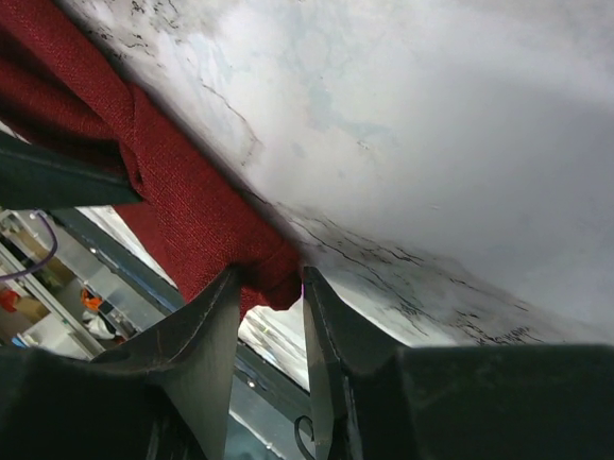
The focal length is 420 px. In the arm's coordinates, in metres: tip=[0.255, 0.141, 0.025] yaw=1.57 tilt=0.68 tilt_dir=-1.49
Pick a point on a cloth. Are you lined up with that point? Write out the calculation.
Cloth: pixel (19, 58)
Spot straight below the gripper: (270, 276)
Error right in the image ≈ -0.116 m
Error up in the image ≈ 0.045 m
Image right, in the arm's axes = (cos(yaw), sin(yaw)) = (cos(1.57), sin(1.57)) = (0.001, 1.000)
Image up, in the arm's axes = (-sin(yaw), cos(yaw)) = (-1.000, 0.001)
Move = error right × image right + error up × image up = -0.116 × (0.001, 1.000) + 0.045 × (-1.000, 0.001) = (-0.045, -0.116) m
Goal = tip + move = (0.255, 0.141) + (-0.045, -0.116) = (0.210, 0.025) m
Length of the move = √((-0.045)² + (-0.116)²) = 0.124 m
Lined up (within 0.02 m)? 0.124 ≥ 0.02, so no
